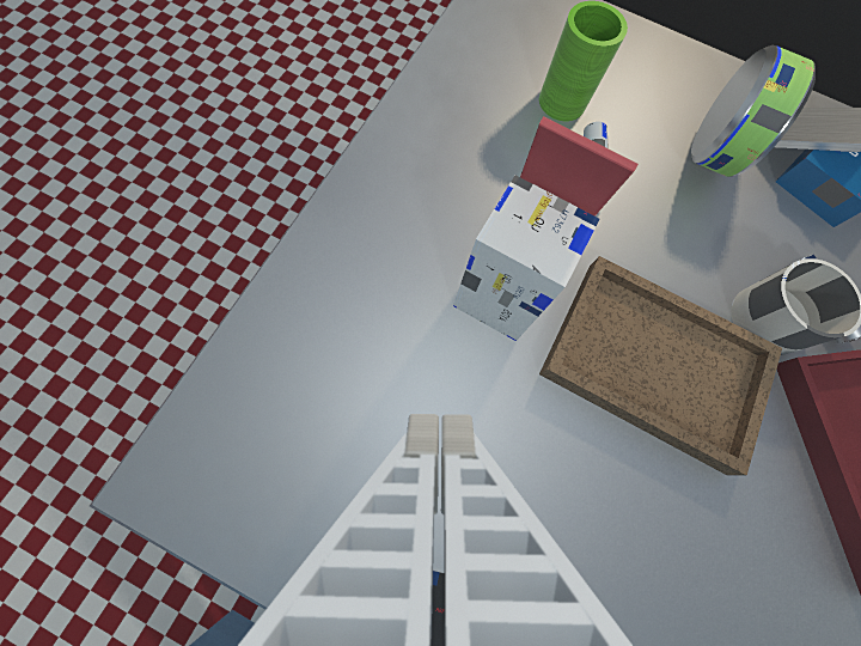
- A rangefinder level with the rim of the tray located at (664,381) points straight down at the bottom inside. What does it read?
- Around 1.0cm.
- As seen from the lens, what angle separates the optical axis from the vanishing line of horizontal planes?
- Around 71 deg.
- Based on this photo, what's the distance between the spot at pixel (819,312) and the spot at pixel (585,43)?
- Around 24.9cm.
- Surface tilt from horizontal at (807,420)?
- Around 90 deg.
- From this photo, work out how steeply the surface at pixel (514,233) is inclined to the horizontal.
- Around 0 deg.
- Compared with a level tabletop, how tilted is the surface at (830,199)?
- Around 90 deg.
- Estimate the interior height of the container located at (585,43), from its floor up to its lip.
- Around 6.5cm.
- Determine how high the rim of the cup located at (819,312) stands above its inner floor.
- Around 3.8cm.
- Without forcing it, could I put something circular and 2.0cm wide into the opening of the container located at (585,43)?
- Yes.
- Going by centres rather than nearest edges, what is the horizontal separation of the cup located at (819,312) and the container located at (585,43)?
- Around 23.5cm.
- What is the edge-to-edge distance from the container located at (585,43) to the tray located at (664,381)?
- Around 13.3cm.
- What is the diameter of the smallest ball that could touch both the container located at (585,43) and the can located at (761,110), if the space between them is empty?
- Around 9.1cm.
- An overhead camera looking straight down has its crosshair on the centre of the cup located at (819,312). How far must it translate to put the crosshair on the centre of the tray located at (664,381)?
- Around 9.8cm.
